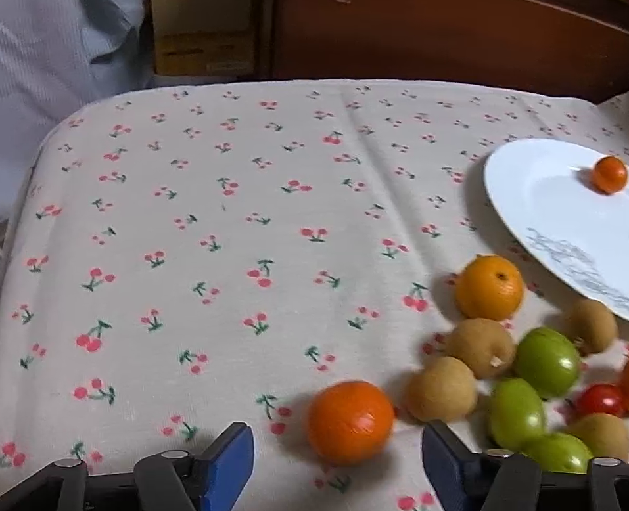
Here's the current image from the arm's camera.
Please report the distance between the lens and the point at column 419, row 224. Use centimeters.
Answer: Roughly 28.1 cm
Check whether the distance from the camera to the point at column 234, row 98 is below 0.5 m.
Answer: Yes
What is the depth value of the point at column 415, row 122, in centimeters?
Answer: Roughly 37.7 cm
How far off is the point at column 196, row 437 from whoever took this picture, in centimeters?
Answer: Roughly 17.5 cm
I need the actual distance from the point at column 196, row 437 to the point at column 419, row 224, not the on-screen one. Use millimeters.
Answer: Roughly 174 mm
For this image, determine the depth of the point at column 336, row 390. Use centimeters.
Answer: Roughly 17.1 cm
